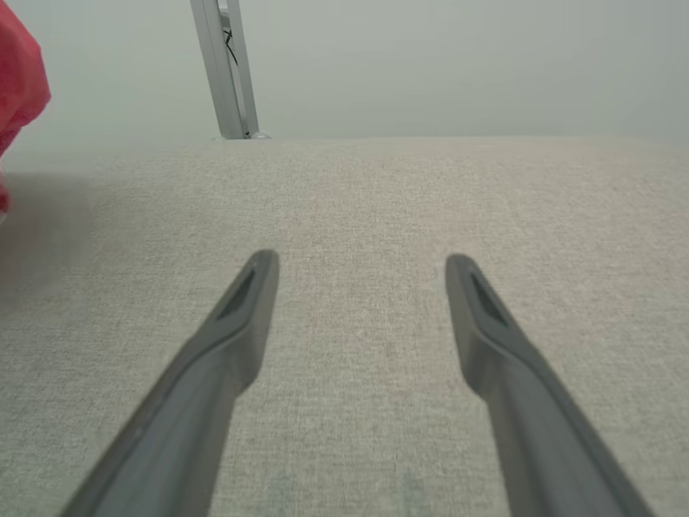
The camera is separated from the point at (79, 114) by 71.4 cm.
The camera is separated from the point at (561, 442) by 6.3 cm.
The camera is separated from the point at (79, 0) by 60.7 cm.
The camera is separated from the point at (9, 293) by 24.4 cm.
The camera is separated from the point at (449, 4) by 58.5 cm.
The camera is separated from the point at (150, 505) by 5.8 cm.
